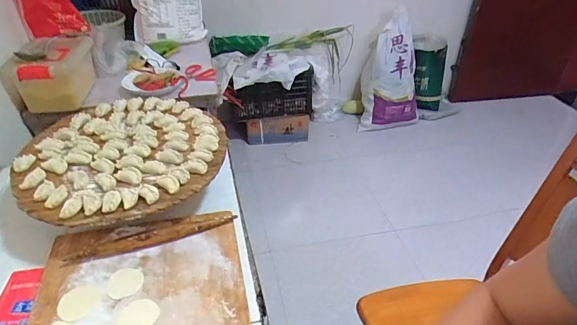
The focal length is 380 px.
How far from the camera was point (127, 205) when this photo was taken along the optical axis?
2.432 feet

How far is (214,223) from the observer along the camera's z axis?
2.732 feet

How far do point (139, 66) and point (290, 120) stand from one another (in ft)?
3.285

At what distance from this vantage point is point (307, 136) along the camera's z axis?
94.71 inches

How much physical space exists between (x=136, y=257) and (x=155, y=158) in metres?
0.222

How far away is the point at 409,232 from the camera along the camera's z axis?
5.830 feet

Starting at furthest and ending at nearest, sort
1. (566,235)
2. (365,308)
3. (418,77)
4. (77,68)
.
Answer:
(418,77) → (77,68) → (365,308) → (566,235)

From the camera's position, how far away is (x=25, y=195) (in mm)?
778

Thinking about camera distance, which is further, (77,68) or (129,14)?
(129,14)

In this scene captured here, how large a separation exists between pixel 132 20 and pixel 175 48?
0.227 metres

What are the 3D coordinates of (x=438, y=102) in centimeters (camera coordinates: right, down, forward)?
(97.2, -38.5, 246.7)

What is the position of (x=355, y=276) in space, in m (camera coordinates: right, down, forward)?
(0.283, 0.479, 1.613)

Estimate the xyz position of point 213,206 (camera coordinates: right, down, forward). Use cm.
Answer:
(-18.2, 10.7, 93.7)

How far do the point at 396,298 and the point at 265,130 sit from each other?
154.8 centimetres

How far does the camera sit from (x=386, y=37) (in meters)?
2.089

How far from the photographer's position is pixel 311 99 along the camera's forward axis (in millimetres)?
2389

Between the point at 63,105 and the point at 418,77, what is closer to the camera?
the point at 63,105

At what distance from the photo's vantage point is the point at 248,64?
7.794ft

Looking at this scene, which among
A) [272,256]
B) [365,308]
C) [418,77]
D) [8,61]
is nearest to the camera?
[365,308]

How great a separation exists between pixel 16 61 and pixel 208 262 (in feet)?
3.062

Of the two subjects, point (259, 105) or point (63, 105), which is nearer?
point (63, 105)

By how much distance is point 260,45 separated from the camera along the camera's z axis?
93.20 inches

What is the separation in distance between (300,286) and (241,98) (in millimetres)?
1199
